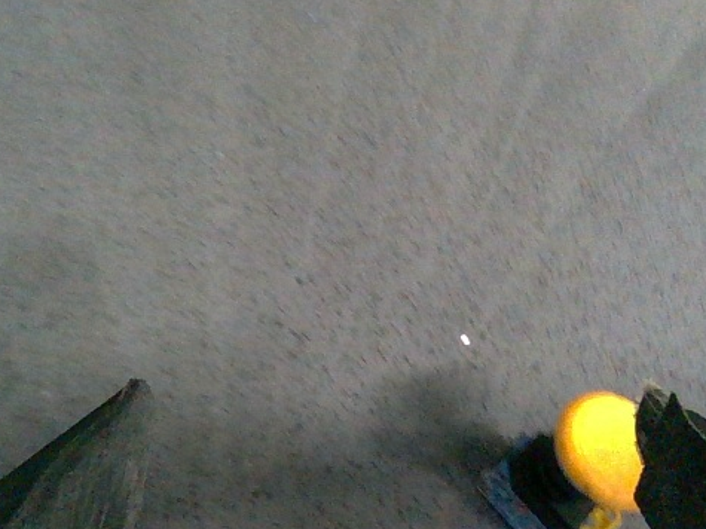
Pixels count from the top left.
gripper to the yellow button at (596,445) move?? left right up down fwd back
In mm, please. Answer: 72 mm right, 67 mm down, 56 mm forward
